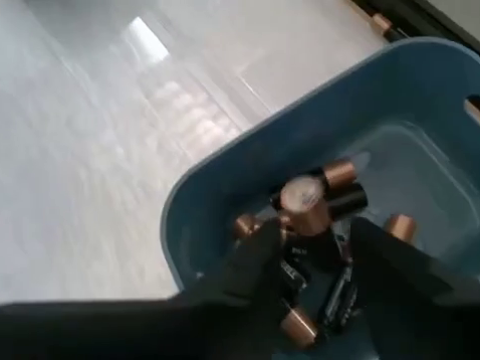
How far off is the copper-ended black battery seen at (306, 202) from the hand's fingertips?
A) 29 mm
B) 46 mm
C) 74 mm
B) 46 mm

